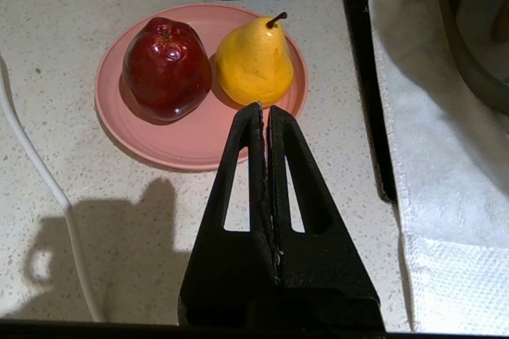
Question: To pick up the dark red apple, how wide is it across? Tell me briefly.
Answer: The real width of the dark red apple is roughly 6.5 cm.

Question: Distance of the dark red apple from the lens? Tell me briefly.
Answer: Measured from the camera, the dark red apple is 27.8 cm away.

